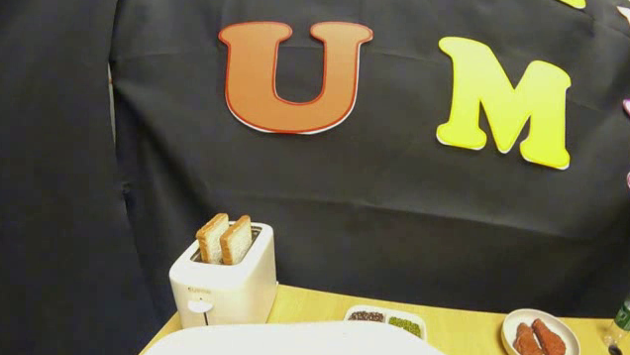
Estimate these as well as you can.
[request] As seen in the photo, which lies farther from the camera: pixel (153, 197) or pixel (462, 77)?
[reply] pixel (153, 197)
[request] Please determine how far apart pixel (528, 282) and pixel (454, 285) are.
[reply] 208 mm
[request] is the camera less than 250 mm away from pixel (359, 94)
(yes/no)
[reply] no
[request] camera to pixel (240, 141) distance pls
[reply] 624 mm
